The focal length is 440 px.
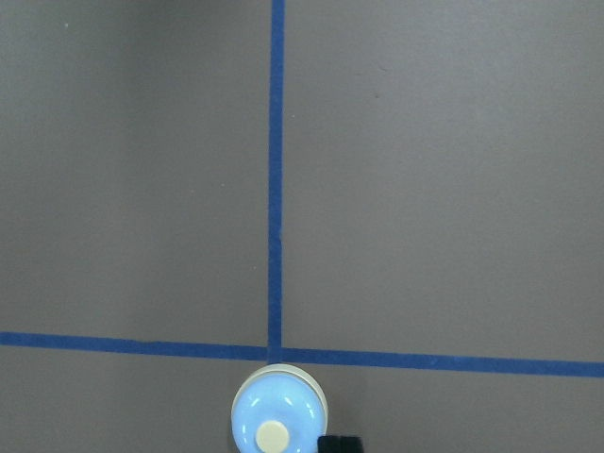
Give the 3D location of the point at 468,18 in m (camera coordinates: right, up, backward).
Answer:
(0.120, 0.149, -0.314)

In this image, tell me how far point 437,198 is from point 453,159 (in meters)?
0.030

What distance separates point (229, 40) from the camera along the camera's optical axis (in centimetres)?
32.9

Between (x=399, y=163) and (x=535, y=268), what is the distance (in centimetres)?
11.7

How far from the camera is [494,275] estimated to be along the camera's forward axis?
0.298 metres

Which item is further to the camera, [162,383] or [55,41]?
[55,41]

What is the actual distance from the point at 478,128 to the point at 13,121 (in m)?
0.352

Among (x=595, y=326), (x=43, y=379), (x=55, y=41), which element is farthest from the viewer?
(x=55, y=41)

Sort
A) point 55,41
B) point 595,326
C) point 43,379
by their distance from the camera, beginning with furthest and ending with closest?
point 55,41
point 43,379
point 595,326

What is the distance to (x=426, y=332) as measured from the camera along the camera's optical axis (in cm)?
29.9

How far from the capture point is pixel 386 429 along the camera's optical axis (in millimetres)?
295

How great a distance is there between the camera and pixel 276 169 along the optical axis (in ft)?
1.042

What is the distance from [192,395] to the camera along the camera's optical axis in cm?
30.8

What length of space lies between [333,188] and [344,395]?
14.5cm

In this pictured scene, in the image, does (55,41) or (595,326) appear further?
(55,41)

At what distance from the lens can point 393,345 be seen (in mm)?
300

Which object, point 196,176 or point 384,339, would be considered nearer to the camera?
point 384,339

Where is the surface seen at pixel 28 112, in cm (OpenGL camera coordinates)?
(-21.4, 8.8, -34.0)

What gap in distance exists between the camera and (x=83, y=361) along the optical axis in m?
0.318

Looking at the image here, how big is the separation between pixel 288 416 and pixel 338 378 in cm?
4.9

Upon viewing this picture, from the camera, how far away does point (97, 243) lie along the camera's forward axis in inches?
12.78

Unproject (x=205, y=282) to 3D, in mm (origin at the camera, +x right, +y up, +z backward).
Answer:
(-70, -42, -315)

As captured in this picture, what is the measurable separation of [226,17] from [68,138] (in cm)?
15.3
